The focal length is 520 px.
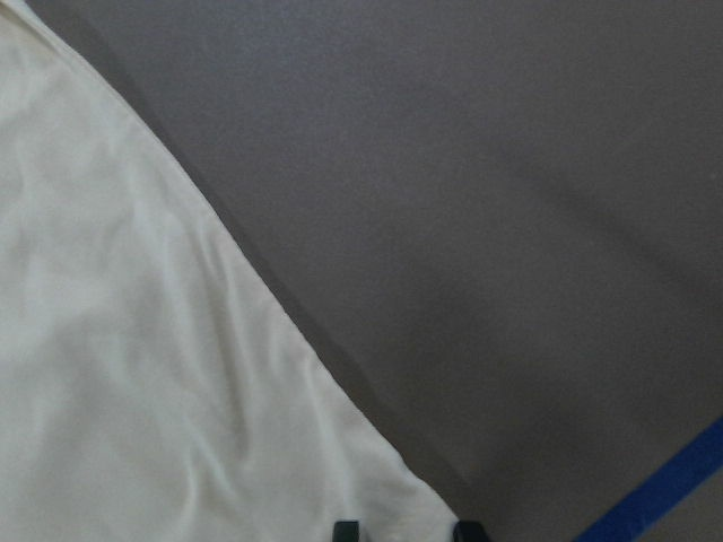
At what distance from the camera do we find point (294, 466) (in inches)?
6.40

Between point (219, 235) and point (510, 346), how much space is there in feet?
0.334

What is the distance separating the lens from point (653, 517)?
147 millimetres

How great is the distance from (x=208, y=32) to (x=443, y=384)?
14.8cm

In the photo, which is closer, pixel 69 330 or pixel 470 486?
pixel 470 486

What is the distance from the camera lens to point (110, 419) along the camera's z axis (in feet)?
0.569

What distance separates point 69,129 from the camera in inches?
7.59

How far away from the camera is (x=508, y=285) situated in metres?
0.161

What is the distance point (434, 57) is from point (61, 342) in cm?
15.9

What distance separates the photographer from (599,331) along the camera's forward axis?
155 millimetres

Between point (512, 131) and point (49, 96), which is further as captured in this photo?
point (49, 96)

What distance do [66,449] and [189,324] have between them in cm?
5.7

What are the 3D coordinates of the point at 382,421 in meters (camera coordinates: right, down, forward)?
(0.006, 0.047, 0.163)

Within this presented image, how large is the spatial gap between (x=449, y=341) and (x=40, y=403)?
0.138 meters

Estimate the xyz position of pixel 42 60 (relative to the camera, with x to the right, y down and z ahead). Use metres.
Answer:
(-0.122, -0.079, 0.197)

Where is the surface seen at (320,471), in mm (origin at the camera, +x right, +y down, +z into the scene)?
(-13, 62, 160)

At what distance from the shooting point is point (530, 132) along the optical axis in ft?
0.541

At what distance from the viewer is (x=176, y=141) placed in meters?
0.185

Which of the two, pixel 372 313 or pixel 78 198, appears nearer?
pixel 372 313

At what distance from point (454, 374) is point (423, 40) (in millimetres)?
110

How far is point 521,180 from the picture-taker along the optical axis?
16.4 cm
